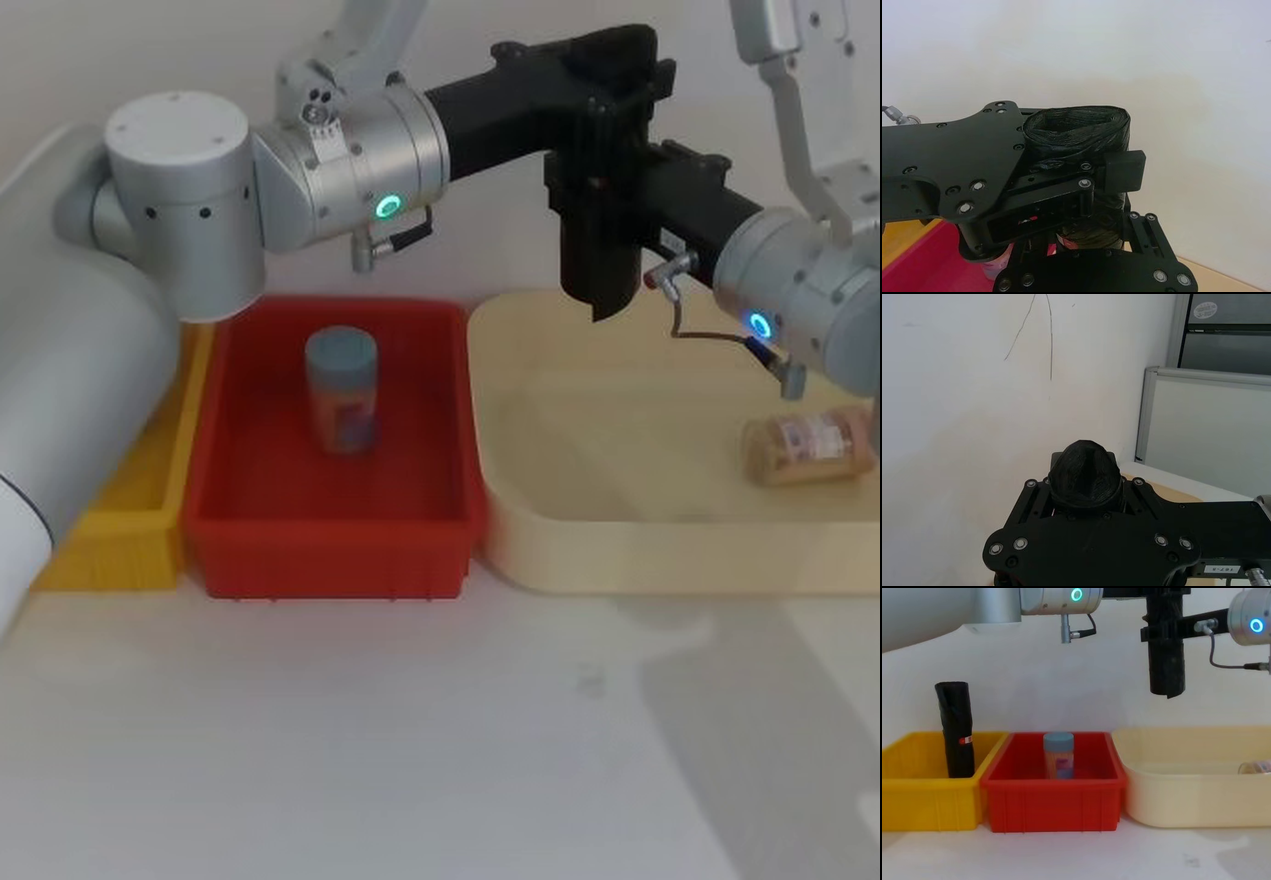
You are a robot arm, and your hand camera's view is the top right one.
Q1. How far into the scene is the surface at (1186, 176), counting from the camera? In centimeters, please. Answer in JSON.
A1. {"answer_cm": 26.0}

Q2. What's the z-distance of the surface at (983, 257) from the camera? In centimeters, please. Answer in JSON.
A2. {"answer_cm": 8.9}

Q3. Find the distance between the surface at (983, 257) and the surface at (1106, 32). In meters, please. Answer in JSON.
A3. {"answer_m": 0.208}

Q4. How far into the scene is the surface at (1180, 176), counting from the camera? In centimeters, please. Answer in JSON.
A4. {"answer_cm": 26.3}

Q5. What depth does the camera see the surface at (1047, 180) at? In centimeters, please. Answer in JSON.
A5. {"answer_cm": 10.3}

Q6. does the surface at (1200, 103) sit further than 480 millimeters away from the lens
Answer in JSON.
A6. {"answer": false}

